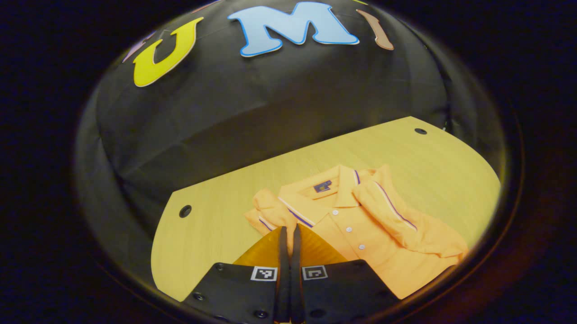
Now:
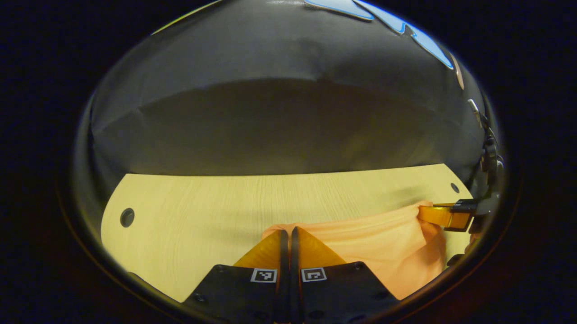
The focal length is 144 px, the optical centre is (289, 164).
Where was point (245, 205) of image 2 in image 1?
[252, 173]
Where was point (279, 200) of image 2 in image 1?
[270, 165]
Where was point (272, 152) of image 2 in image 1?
[257, 141]
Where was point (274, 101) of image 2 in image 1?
[247, 116]
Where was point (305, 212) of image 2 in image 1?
[284, 166]
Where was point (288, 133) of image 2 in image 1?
[260, 129]
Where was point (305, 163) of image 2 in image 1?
[278, 142]
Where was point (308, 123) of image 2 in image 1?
[267, 120]
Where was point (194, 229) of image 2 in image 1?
[226, 192]
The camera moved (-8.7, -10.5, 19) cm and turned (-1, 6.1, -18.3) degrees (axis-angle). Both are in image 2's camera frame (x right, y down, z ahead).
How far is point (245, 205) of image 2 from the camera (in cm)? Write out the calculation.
In image 1: (252, 173)
Lens distortion: too large to triangulate
Estimated depth ≈ 23.6 cm
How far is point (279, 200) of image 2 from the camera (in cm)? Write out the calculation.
In image 1: (270, 165)
Lens distortion: too large to triangulate
Estimated depth ≈ 25.2 cm
